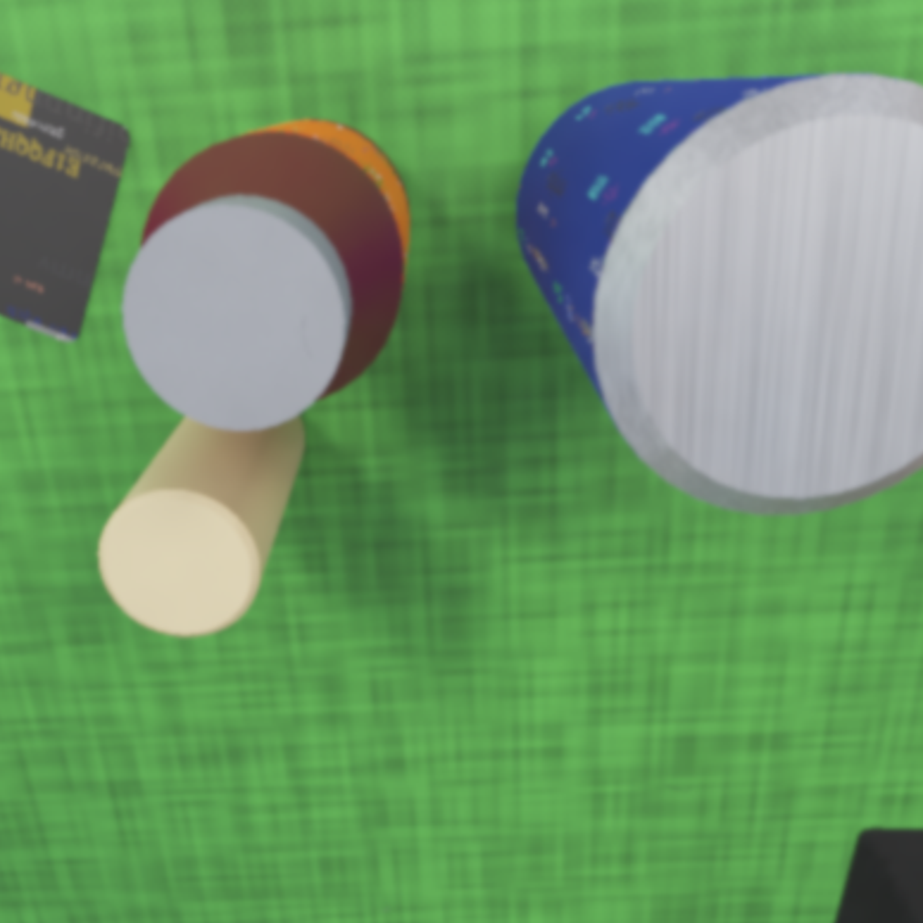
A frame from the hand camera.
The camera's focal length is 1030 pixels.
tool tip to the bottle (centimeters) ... 8.3
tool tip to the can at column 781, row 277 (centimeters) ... 8.4
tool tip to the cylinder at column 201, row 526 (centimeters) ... 11.2
